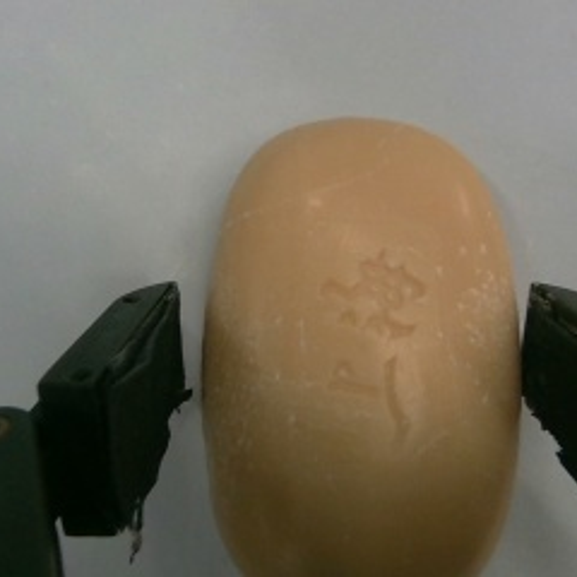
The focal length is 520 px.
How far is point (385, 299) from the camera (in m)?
0.077
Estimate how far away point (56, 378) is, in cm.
6.4
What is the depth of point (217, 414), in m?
0.082
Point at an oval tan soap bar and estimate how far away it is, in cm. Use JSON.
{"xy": [361, 359], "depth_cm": 7.5}
